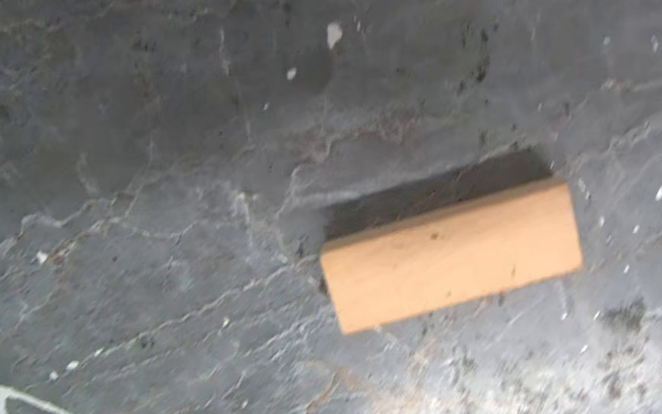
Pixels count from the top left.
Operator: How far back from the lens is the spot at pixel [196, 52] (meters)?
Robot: 0.163 meters
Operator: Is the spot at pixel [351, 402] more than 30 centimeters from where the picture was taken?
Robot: no
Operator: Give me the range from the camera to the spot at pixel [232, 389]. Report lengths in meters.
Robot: 0.181 meters
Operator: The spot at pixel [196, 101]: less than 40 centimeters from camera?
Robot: yes
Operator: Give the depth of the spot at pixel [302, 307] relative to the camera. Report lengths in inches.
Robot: 6.8 inches
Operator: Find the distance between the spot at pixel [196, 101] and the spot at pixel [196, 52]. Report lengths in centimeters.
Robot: 1.3 centimeters
